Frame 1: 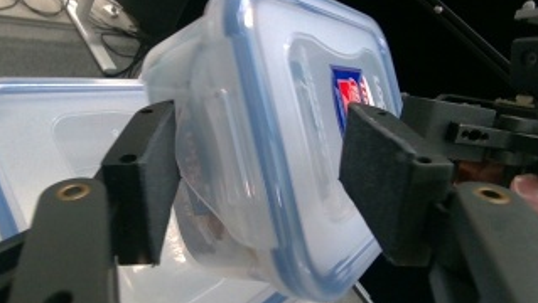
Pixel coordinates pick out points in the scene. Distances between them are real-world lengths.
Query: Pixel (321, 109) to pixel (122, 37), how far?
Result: 197.7 centimetres.
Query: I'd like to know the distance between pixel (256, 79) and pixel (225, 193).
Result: 3.9 centimetres.
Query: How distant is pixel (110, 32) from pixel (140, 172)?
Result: 200.7 centimetres.
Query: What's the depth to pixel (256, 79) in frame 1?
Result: 10.1 centimetres.
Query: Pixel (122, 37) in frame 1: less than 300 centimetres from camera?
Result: Yep.
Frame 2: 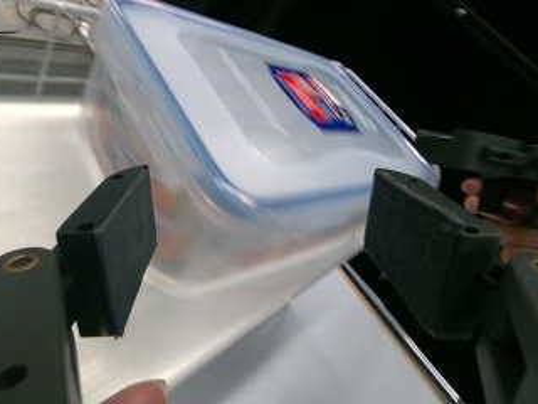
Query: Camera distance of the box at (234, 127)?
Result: 14.0 centimetres.
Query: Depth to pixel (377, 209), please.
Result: 11.5 centimetres.
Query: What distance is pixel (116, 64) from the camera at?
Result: 14.0 centimetres.
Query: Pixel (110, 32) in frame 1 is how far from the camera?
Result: 181.5 centimetres.
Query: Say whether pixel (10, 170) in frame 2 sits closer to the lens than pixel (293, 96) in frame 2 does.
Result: Nope.
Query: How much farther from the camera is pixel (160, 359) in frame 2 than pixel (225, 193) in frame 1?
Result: 20.3 centimetres.
